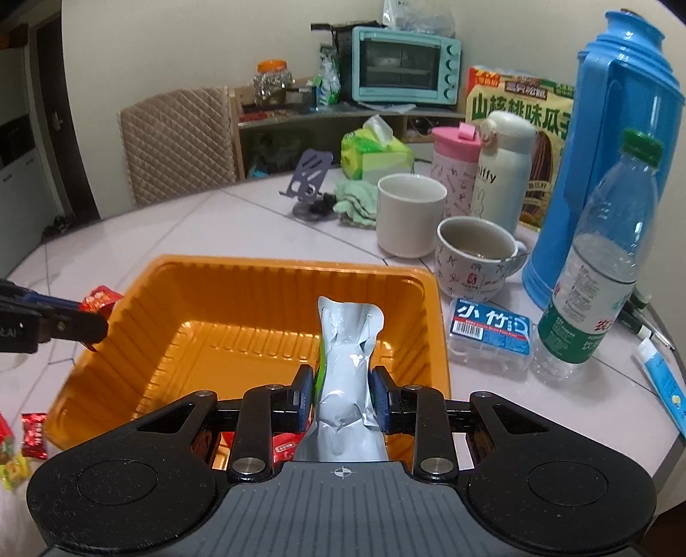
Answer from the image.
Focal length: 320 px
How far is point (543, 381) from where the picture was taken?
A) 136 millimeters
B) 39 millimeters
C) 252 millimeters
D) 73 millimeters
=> C
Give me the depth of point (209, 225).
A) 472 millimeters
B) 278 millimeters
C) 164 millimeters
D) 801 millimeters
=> A
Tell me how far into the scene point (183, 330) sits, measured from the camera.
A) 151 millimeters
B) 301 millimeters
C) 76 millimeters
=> B
